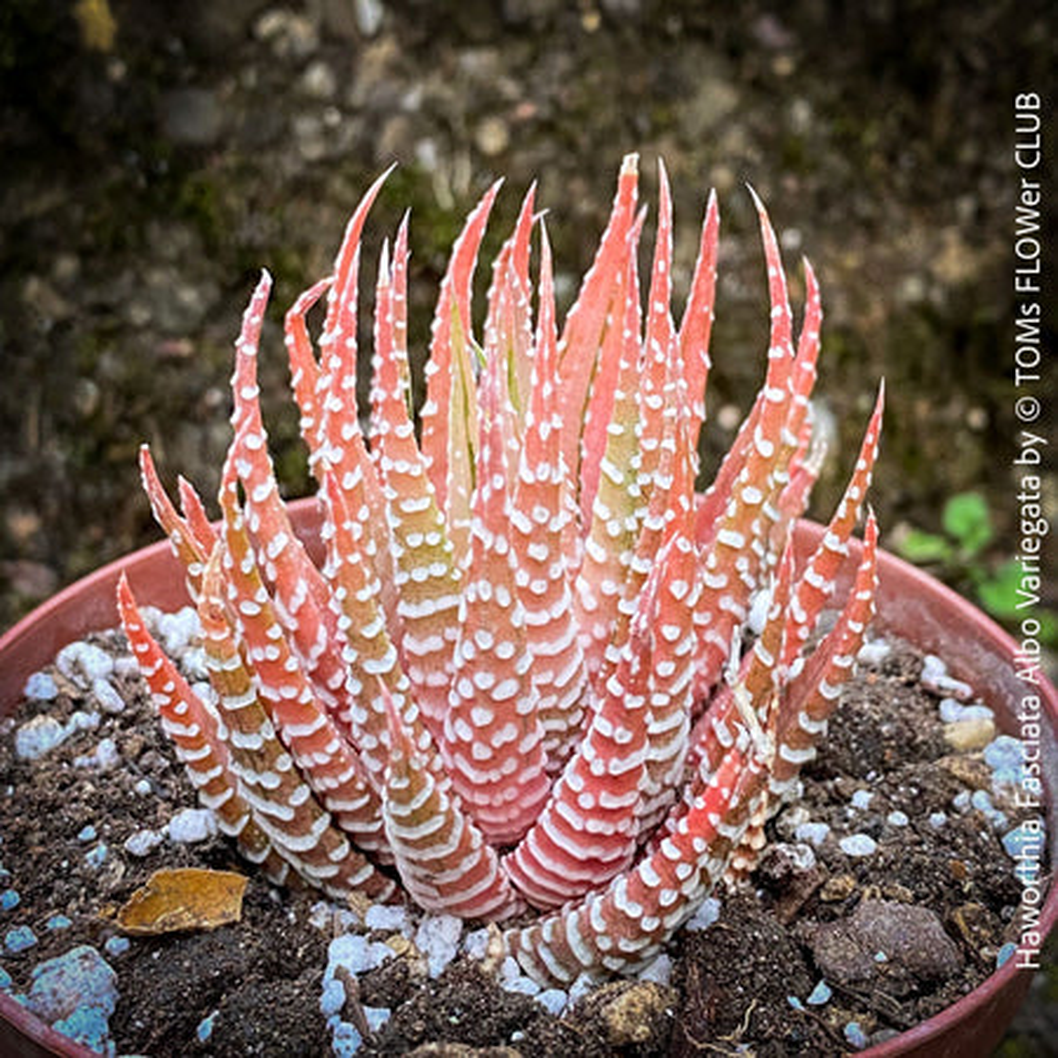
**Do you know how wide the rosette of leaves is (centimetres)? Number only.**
6.9

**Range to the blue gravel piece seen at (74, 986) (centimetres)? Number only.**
19.3

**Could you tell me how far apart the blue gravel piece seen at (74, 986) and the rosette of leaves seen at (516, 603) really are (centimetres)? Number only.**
5.3

